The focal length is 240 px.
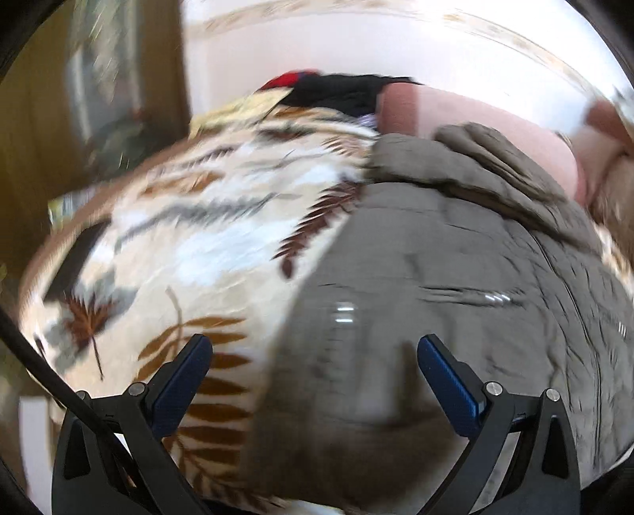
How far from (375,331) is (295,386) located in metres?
0.054

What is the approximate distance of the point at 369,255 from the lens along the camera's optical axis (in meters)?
0.184

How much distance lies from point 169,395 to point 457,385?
0.103 meters

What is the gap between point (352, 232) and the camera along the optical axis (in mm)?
204

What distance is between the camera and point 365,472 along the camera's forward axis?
8.0 centimetres

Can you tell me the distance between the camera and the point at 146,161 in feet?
1.592

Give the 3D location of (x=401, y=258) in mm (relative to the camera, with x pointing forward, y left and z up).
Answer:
(186, -68, 6)

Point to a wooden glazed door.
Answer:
(99, 99)

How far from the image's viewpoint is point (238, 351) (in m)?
0.153

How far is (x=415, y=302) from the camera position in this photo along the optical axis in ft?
0.507

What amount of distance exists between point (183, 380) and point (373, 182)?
329mm

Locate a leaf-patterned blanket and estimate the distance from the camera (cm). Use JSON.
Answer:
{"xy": [190, 253], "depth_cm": 22.4}

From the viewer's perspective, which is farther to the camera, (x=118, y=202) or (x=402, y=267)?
(x=118, y=202)

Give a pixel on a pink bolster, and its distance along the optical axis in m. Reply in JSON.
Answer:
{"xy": [491, 113], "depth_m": 0.494}

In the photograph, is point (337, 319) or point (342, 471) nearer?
point (342, 471)

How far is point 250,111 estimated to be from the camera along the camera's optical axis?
0.646 meters

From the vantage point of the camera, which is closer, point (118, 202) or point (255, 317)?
point (255, 317)

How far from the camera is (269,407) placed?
0.110 meters

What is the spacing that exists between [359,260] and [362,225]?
0.044m

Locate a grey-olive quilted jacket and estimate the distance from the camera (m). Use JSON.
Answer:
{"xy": [455, 317], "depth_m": 0.148}

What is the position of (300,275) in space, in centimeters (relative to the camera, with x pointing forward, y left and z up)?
(20.7, 1.3, -0.8)
